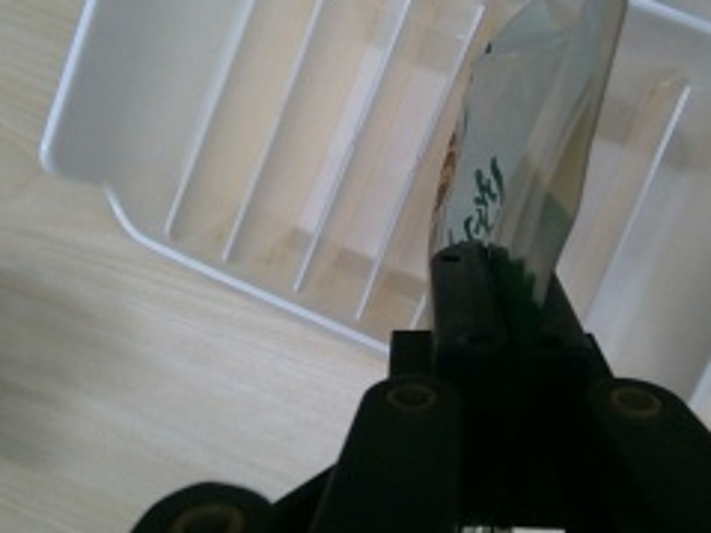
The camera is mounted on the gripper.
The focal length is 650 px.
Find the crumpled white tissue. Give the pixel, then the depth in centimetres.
This photo doesn't show any crumpled white tissue.
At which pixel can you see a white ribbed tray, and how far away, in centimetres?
<177, 81>, 27.5 cm
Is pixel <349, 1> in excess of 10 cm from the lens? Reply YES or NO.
YES
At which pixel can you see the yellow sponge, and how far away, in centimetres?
No yellow sponge in view, so I can't say.
